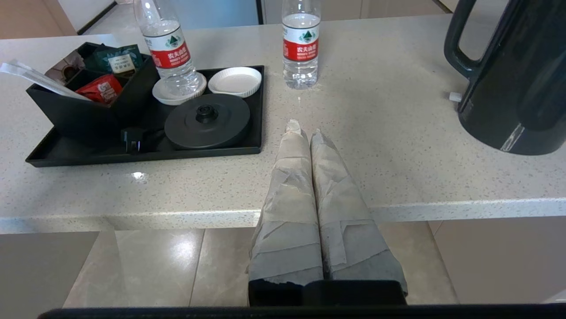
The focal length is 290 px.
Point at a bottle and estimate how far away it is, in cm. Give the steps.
Position in the image: (297, 42)
Endpoints: (283, 44), (318, 44)
Size in pixels = 318 − 283 = 35 px
True size ≈ 5.8 cm
Distance from the camera = focal length × true size ÷ size in pixels = 290 × 5.8 ÷ 35 = 48.1 cm
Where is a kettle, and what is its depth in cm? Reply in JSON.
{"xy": [511, 106], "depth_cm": 35.1}
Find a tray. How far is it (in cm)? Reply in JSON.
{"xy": [59, 151], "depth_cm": 43.3}
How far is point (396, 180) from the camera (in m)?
0.354
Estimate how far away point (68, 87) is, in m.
0.439
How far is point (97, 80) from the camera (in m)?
0.455
